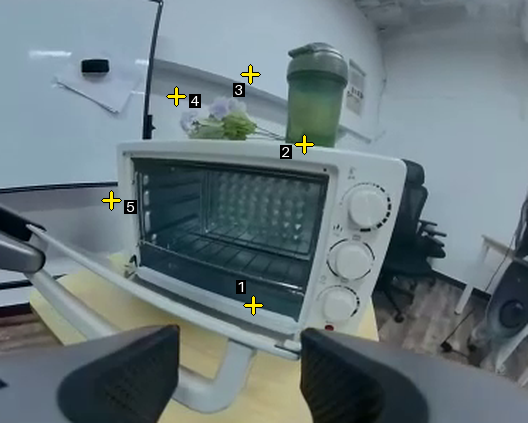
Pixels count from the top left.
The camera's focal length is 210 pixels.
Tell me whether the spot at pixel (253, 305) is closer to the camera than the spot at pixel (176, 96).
yes
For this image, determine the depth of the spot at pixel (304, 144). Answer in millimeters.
288 millimeters
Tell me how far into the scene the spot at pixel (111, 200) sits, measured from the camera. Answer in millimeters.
1046 millimeters
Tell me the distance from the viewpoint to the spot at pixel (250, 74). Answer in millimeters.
1308 millimeters
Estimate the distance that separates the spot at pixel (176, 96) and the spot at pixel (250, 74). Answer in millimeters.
512 millimeters
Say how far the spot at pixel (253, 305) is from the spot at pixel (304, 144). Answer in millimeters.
252 millimeters
